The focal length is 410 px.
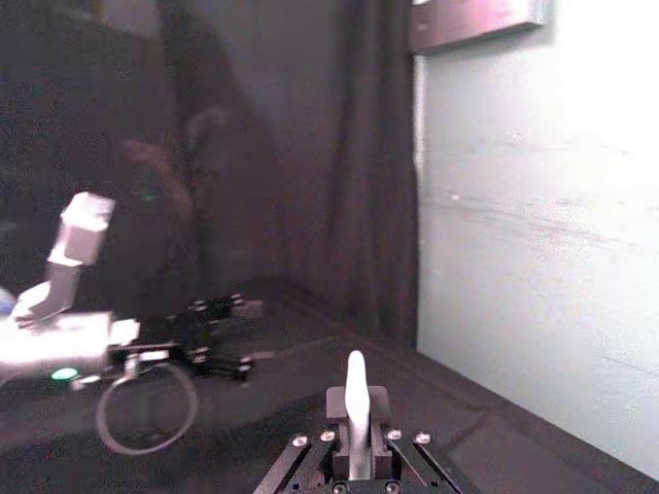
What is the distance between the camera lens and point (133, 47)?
2.298 ft

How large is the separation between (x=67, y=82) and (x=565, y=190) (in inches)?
33.72

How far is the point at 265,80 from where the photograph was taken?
807 millimetres

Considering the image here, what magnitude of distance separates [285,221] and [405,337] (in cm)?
39.9

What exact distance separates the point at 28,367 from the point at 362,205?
0.697m

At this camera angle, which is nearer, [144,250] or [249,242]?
[144,250]

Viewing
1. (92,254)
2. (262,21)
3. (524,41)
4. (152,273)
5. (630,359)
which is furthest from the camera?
(152,273)

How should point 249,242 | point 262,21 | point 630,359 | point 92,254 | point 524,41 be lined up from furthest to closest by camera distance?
point 249,242, point 262,21, point 524,41, point 630,359, point 92,254

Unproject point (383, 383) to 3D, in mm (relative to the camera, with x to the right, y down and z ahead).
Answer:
(69, 173, 514)

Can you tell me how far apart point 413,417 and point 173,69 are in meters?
0.700

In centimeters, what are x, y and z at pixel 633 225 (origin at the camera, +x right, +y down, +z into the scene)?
(45.7, -3.2, 60.3)

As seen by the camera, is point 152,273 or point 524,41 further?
point 152,273

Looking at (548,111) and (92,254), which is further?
(548,111)

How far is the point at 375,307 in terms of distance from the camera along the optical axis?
3.227ft

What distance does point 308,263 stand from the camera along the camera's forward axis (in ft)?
3.107

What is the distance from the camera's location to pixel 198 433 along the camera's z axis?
43.7 centimetres

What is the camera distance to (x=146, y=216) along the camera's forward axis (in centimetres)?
79.4

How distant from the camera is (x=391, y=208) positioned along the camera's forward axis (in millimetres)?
919

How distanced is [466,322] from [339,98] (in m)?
0.559

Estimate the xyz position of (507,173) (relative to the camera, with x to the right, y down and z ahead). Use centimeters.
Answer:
(33.2, -13.8, 75.3)

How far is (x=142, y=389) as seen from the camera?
0.519 meters

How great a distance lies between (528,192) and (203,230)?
63.8cm

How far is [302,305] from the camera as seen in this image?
78.1cm
